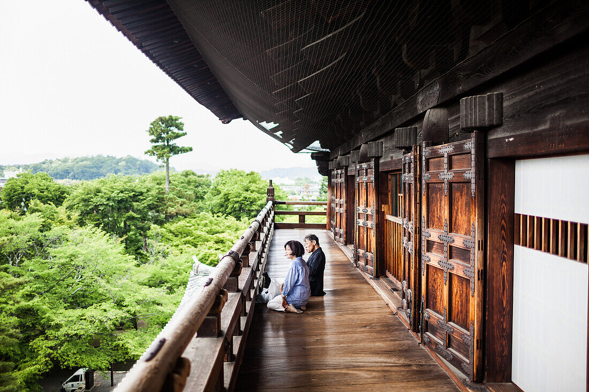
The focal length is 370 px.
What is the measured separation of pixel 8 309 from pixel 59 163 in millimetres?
55960

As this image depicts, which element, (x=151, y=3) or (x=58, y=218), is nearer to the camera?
(x=151, y=3)

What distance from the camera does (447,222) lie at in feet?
8.79

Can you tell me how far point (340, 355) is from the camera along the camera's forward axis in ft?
9.66

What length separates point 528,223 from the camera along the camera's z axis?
216 centimetres

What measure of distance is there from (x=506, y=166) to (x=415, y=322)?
65.4 inches

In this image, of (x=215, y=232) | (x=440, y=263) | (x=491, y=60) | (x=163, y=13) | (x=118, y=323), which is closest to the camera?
(x=491, y=60)

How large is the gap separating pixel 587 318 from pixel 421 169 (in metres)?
1.65

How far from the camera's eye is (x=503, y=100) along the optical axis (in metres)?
2.15

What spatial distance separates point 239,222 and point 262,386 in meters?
16.8

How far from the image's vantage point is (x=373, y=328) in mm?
3492

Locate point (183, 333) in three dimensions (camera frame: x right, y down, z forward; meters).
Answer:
(-0.34, 0.42, 1.14)

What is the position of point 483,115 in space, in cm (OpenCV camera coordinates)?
(110, -47, 219)

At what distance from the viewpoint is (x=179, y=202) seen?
2523cm

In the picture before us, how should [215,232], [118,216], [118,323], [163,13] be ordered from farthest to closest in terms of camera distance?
[118,216], [215,232], [118,323], [163,13]

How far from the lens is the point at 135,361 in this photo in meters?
16.2

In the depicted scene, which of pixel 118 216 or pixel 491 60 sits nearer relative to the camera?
pixel 491 60

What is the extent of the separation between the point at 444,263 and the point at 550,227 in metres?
0.85

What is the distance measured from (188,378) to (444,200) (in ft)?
6.92

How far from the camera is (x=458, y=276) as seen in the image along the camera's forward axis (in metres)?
2.61

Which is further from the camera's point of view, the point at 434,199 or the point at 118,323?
the point at 118,323

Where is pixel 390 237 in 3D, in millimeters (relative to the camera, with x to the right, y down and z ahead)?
(1302, 558, 5066)

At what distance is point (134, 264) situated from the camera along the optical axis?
18188mm
